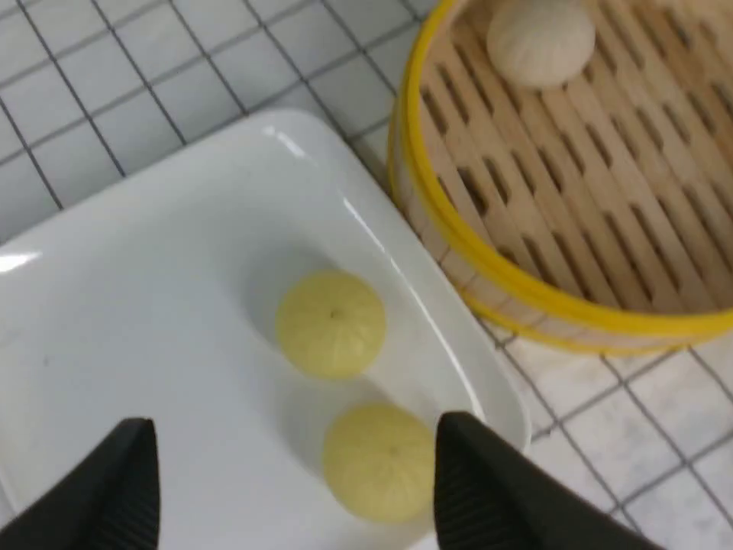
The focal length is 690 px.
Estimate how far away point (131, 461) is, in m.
0.103
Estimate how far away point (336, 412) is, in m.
0.354
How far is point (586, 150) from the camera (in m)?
0.356
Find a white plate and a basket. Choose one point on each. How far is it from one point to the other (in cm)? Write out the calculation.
White plate: pixel (106, 321), depth ≈ 37.9 cm
Basket: pixel (564, 186), depth ≈ 35.4 cm
Difference across the image ≈ 24.9 cm
Depth difference = 37.9 − 35.4 = 2.5 cm
Total distance = √(difference across the image² + depth difference²) = √(24.9² + 2.5²) = 25.0 cm
